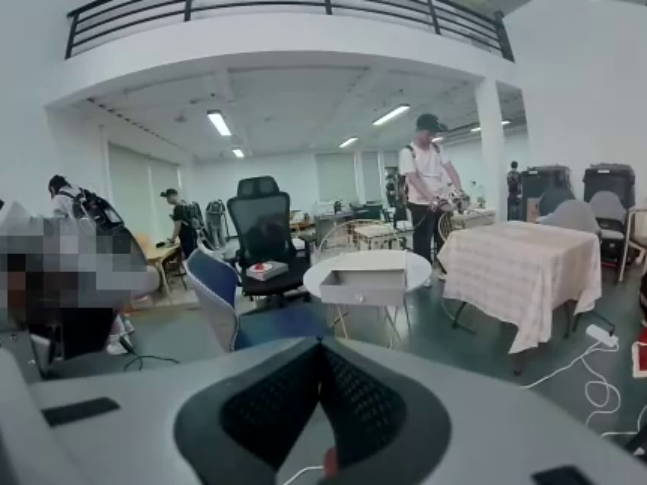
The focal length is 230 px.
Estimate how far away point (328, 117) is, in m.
4.704
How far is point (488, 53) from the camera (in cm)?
229.6
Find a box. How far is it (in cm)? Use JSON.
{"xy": [362, 277], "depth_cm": 69.8}
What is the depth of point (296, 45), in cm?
177.4
